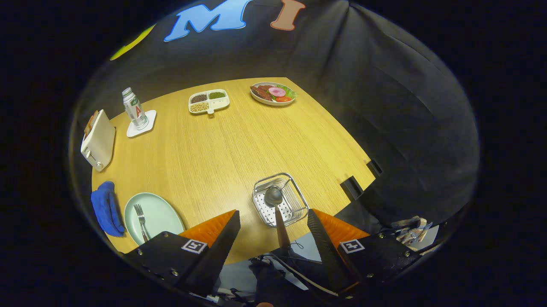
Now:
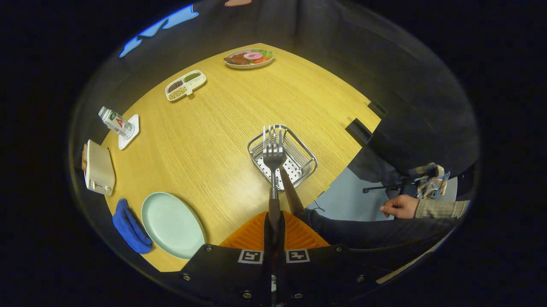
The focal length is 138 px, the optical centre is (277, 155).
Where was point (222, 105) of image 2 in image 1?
[237, 135]
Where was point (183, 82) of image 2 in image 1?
[207, 97]
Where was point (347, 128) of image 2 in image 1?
[341, 184]
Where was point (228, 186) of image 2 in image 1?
[221, 211]
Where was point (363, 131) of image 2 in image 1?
[356, 188]
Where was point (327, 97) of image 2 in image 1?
[331, 151]
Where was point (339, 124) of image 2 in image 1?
[336, 179]
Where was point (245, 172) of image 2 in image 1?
[242, 203]
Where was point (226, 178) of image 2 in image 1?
[222, 204]
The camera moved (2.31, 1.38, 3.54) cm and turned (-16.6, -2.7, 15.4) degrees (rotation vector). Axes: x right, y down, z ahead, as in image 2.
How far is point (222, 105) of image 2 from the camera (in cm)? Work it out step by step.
Match in image 1: (237, 135)
Lens distortion: too large to triangulate
Depth by eye ≈ 34.9 cm
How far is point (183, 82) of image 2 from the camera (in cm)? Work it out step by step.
Match in image 1: (207, 97)
Lens distortion: too large to triangulate
Depth by eye ≈ 36.9 cm
